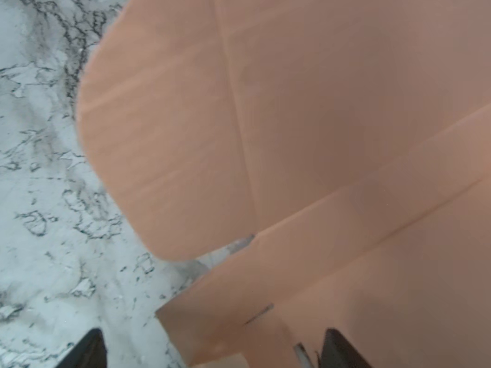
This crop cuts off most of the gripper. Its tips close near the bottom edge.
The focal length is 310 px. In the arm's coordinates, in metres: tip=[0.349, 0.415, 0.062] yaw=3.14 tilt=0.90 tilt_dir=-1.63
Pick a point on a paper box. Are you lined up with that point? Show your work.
Paper box: at (305, 107)
Where the gripper would land if lowered vertically: (211, 344)
Gap right in the image ≈ 0.021 m
Gap up in the image ≈ 0.059 m
Image right, in the arm's axes = (cos(yaw), sin(yaw)) = (cos(3.14), sin(3.14)) = (-1.000, 0.002)
Image up, in the arm's axes = (-sin(yaw), cos(yaw)) = (-0.002, -1.000)
Move = gap right × image right + gap up × image up = 0.021 × (-1.000, 0.002) + 0.059 × (-0.002, -1.000) = (-0.021, -0.059) m
Goal = tip + move = (0.349, 0.415) + (-0.021, -0.059) = (0.328, 0.356) m
Distance to move = √((-0.021)² + (-0.059)²) = 0.063 m
Lined up (within 0.02 m)? 0.063 ≥ 0.02, so no
